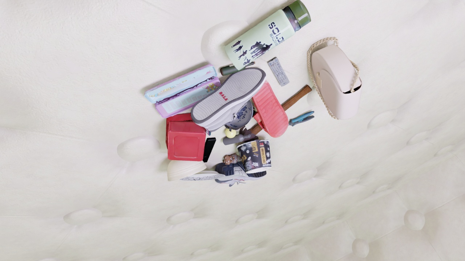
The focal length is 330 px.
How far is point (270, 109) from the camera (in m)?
1.108
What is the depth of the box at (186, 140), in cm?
111.1
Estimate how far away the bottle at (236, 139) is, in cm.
124.0
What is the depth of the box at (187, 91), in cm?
98.3
